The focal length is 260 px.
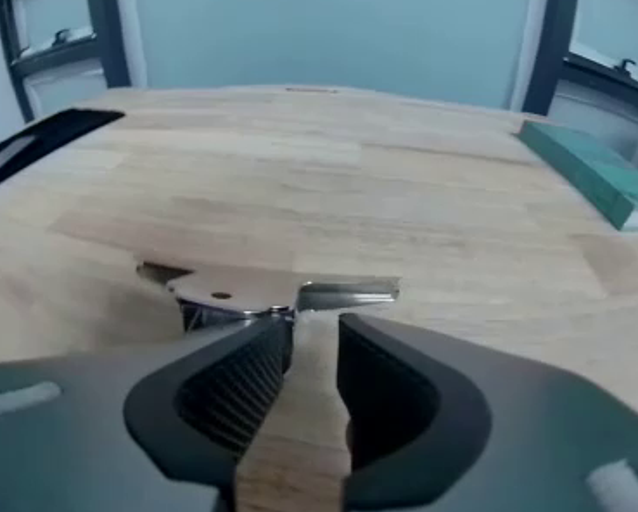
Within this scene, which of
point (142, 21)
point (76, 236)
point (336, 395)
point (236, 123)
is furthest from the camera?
point (142, 21)

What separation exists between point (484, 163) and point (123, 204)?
0.425 meters

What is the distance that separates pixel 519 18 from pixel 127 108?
121.2 cm

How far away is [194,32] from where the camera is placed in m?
0.667

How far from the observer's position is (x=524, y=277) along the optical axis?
177mm

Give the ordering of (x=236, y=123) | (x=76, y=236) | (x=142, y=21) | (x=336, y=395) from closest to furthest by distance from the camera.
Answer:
(x=336, y=395) < (x=76, y=236) < (x=236, y=123) < (x=142, y=21)

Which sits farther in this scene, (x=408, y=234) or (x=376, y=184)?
(x=376, y=184)

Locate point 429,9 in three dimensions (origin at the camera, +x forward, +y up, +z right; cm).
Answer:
(55.8, 76.1, 37.0)

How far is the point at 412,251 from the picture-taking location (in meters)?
0.194

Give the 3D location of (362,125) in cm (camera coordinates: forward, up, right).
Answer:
(36.3, 19.8, 6.8)

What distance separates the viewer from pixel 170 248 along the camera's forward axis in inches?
7.22

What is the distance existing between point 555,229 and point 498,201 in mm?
66

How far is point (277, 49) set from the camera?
2.323 feet

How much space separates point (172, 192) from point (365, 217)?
0.186 m

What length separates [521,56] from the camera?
0.602 m

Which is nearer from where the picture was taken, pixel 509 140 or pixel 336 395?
pixel 336 395

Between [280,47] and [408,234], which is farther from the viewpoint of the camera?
[280,47]

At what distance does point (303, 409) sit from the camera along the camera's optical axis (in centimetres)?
12.4

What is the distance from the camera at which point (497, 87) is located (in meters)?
0.710

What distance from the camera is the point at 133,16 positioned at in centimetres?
60.8

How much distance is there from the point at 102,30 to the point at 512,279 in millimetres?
1376

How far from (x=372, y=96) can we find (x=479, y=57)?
56.7 cm

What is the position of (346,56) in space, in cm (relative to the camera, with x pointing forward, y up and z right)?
(70.9, 66.5, 9.8)
